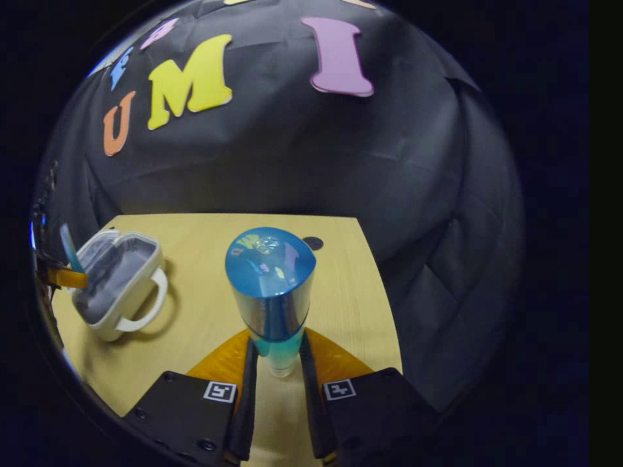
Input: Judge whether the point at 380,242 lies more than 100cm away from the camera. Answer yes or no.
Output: no
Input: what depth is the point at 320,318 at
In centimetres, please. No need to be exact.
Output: 30cm
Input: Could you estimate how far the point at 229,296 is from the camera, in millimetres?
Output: 323mm
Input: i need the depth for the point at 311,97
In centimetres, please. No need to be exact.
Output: 41cm
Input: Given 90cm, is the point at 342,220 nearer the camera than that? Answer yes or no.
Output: yes
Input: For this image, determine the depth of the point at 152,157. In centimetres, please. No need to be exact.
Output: 49cm
